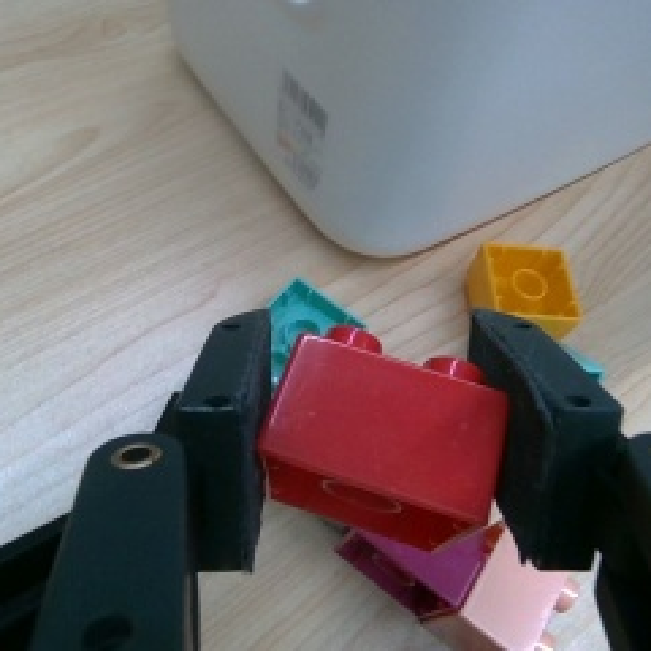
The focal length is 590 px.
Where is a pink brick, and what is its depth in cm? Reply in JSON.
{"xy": [508, 606], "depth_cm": 14.5}
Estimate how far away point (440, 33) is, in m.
0.14
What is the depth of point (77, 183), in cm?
22.9
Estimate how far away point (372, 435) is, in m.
0.08
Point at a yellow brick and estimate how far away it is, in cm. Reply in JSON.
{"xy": [527, 286], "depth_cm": 21.5}
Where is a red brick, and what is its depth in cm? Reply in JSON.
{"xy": [381, 432], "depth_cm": 8.4}
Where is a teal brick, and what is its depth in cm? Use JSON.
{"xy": [305, 310], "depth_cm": 20.7}
